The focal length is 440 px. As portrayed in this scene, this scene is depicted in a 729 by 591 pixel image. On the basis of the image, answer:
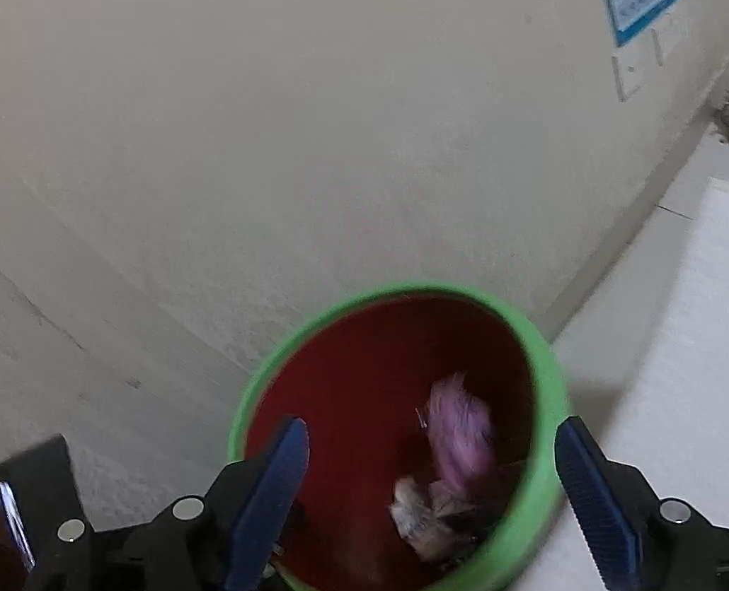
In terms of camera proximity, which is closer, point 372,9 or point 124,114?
point 124,114

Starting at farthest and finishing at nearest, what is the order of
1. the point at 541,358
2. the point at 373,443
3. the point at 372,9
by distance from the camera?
the point at 373,443
the point at 372,9
the point at 541,358

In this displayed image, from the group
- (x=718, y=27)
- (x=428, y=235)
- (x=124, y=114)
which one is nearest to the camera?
(x=124, y=114)

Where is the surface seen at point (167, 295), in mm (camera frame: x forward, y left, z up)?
(365, 179, 1)

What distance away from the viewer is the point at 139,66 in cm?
27.2

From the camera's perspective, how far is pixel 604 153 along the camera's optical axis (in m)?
0.614

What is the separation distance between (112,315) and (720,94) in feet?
4.486

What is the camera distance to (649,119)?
0.655 metres

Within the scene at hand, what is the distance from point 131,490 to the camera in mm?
416

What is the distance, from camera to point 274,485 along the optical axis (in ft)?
0.309

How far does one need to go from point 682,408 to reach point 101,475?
53.1 centimetres

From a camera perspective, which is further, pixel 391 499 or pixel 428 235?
pixel 428 235

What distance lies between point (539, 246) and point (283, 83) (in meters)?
0.450

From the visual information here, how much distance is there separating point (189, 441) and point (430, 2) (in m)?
0.527

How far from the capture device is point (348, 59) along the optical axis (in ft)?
1.174

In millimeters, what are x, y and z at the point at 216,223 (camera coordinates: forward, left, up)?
(365, 132, 64)

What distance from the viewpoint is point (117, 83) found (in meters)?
0.268

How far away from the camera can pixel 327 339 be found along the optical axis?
0.355m

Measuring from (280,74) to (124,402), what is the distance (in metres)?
0.337

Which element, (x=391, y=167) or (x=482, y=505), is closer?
(x=482, y=505)

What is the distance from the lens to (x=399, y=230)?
47.2 cm

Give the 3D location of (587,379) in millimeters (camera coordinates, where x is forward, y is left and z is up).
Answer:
(657, -374, -143)

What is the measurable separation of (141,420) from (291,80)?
35.6 cm
